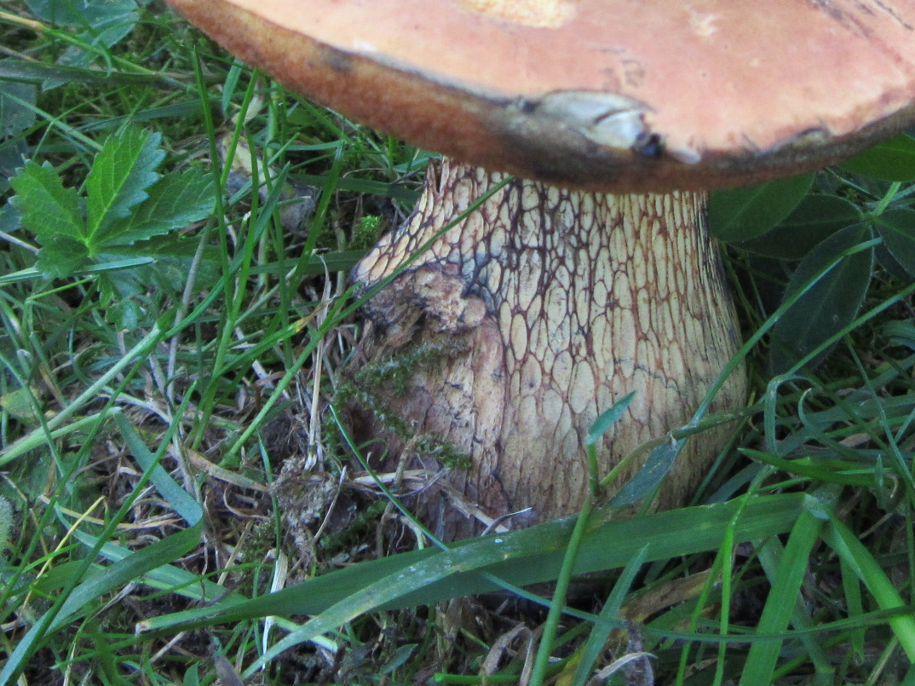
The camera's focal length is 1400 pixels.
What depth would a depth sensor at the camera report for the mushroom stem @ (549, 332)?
about 0.190 meters
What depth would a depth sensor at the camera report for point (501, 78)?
about 0.129 meters
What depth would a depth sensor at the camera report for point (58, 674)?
about 0.179 meters
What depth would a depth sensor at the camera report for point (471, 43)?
about 0.131 meters
